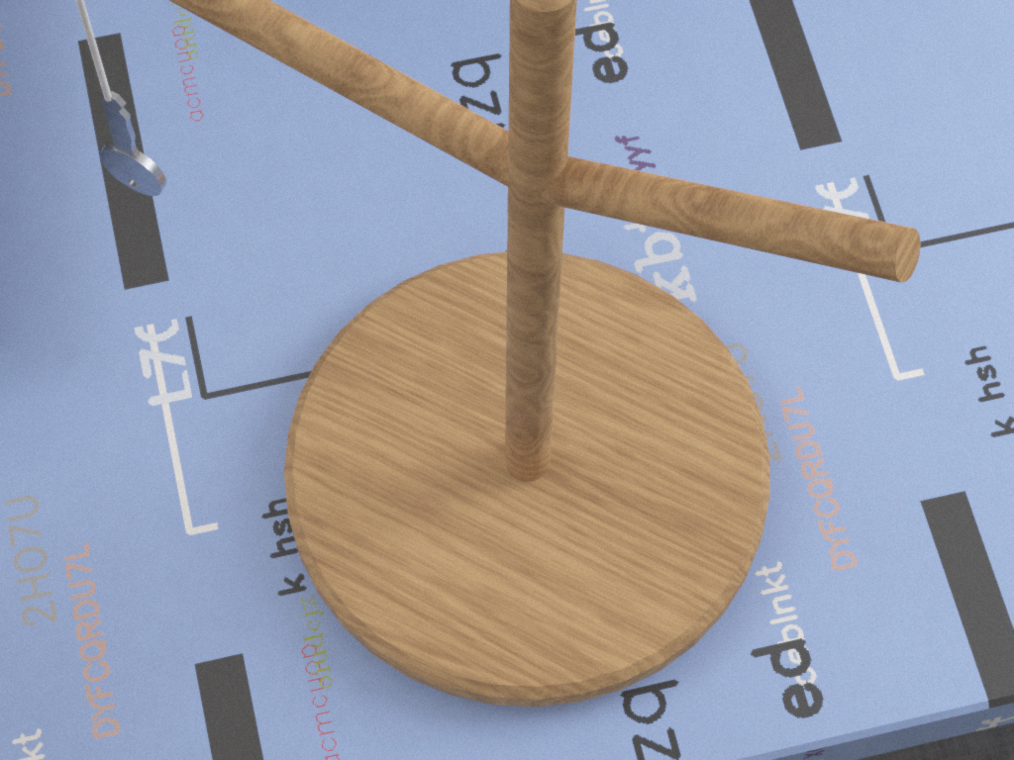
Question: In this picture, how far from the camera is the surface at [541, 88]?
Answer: Roughly 0.488 m.

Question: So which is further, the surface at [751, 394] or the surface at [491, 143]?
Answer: The surface at [751, 394] lies farther out.

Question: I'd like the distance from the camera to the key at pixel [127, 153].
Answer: Looks like 0.648 m.

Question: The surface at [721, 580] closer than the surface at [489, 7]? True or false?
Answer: true

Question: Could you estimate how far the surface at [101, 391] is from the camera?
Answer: Close to 0.721 m.

